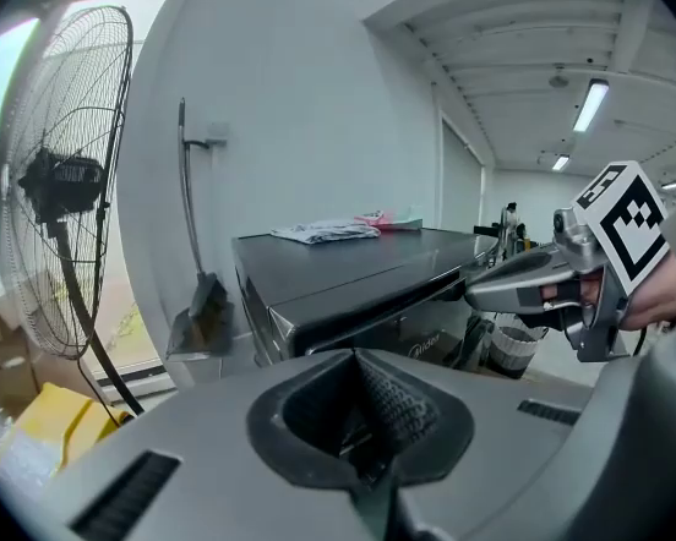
farther object (the surface at (309,100) | the surface at (379,299)):
the surface at (309,100)
depth of the surface at (419,307):
154mm
true distance the surface at (419,307) to the surface at (290,263):
160mm
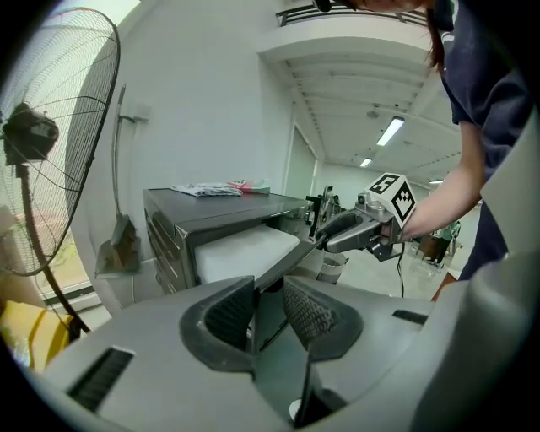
farther object (the surface at (310,110) | the surface at (262,149)):
the surface at (310,110)
depth of the surface at (195,144):
803mm
true distance the surface at (195,144) to the surface at (310,110):
3011mm
